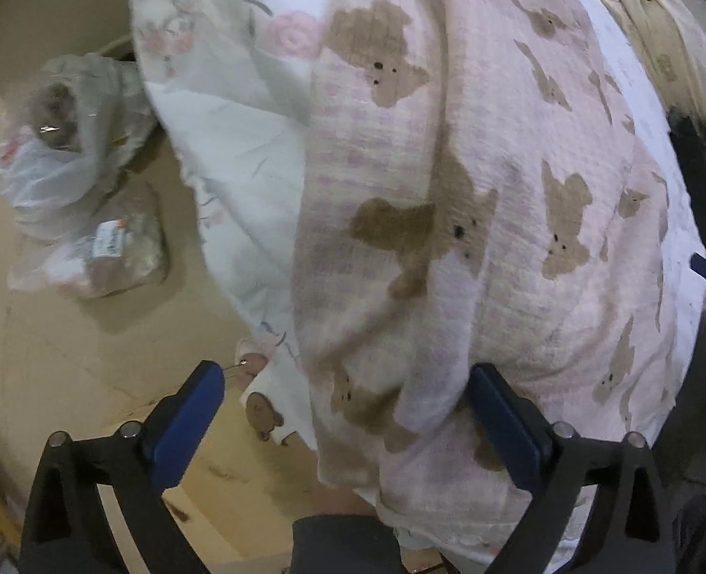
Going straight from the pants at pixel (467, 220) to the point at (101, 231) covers 0.549 meters.
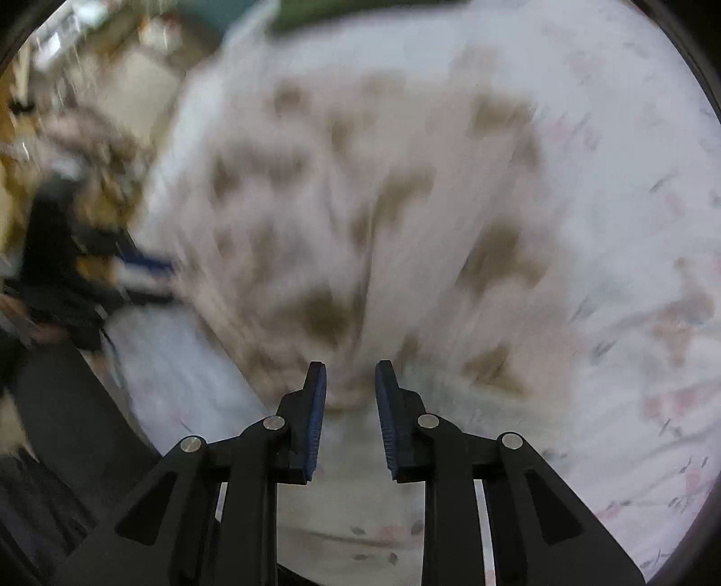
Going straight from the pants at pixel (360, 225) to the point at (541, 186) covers 0.124 meters.
